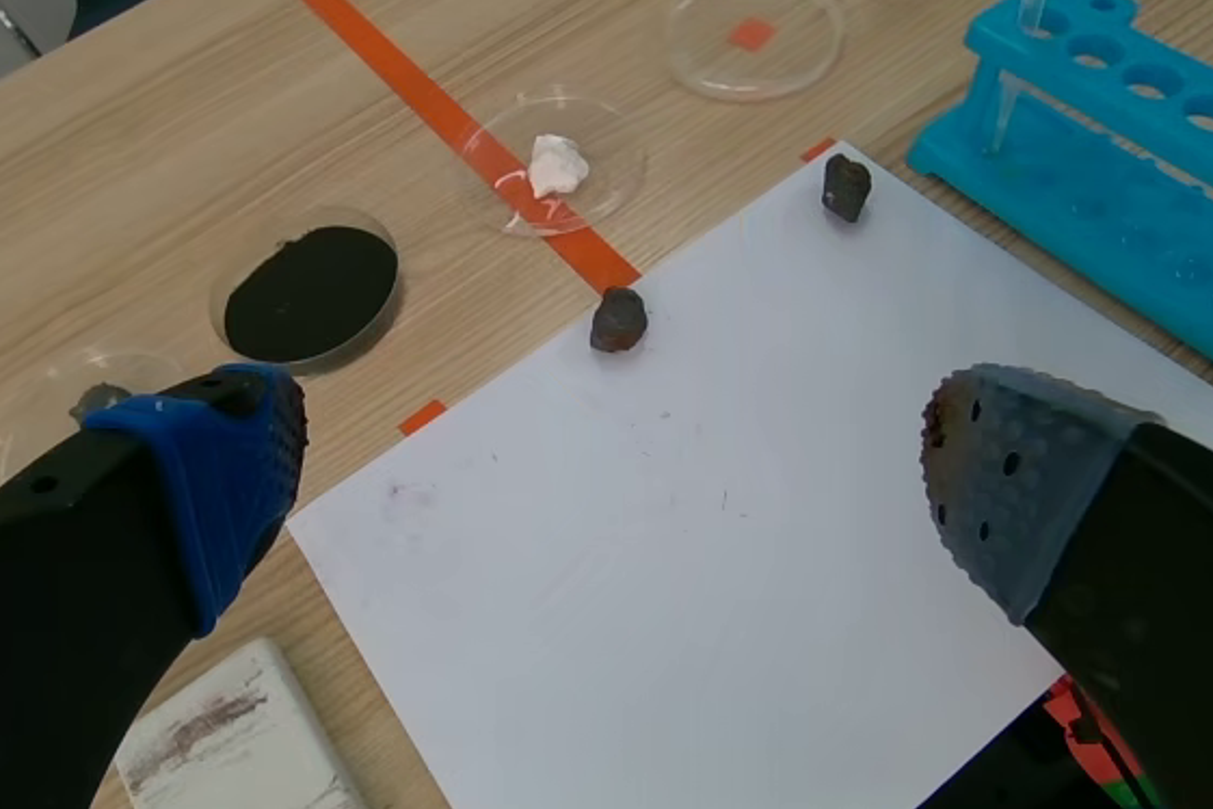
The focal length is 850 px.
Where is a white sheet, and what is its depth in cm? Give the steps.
Pixel: (705, 608)
Opposite edges: (648, 333), (952, 773)
Apparent span = sqrt((952 - 648)^2 + (773 - 333)^2) = 535 px
Actual span ≈ 18.7 cm
Depth = focal length * actual span / apparent span = 850 * 18.7 / 535 = 29.7 cm
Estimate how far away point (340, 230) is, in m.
0.406
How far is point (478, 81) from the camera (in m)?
0.450
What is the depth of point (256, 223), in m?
0.421
